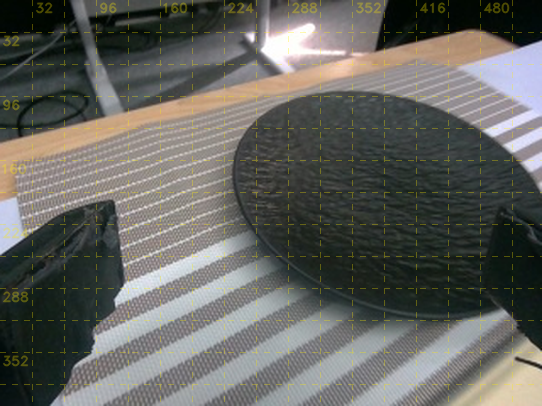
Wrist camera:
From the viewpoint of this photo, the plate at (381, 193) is 257 millimetres away.
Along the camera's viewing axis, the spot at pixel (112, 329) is 188 millimetres out.
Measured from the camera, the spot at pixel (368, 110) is 310 millimetres away.
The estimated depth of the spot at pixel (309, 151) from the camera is 277 millimetres.
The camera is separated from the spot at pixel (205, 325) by 193 millimetres.
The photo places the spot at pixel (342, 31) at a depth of 2009 millimetres.
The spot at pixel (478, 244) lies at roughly 229 millimetres from the camera.
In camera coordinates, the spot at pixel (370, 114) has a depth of 308 millimetres.
